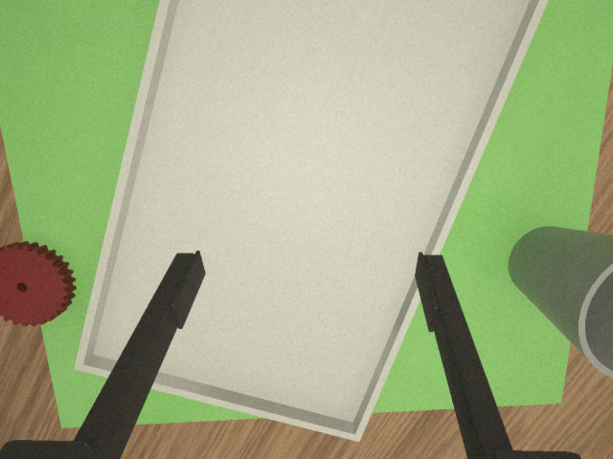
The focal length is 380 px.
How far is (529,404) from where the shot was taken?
255mm

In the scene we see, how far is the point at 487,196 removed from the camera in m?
0.222

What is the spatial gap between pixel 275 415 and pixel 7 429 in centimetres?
17.7

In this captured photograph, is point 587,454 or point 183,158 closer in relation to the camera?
point 183,158

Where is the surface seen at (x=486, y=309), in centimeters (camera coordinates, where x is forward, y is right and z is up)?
(23.9, 11.7, -5.2)

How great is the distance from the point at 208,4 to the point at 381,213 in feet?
0.474

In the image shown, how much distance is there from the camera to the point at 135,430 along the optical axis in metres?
0.257

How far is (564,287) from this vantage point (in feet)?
0.559

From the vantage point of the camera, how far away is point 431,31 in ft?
0.651

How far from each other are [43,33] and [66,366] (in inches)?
7.62

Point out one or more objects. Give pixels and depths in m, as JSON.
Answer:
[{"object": "tray", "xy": [298, 189], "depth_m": 0.218}, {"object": "gear", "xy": [26, 283], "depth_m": 0.223}]

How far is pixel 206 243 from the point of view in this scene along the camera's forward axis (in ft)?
0.737

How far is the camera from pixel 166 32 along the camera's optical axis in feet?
0.633

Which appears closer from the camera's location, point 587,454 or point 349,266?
point 349,266

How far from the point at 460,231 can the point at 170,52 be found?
0.631 feet

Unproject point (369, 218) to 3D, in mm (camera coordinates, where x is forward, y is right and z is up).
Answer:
(222, 38, 6)

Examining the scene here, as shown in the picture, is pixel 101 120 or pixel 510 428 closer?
pixel 101 120

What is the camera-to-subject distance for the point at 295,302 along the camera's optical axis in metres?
0.234
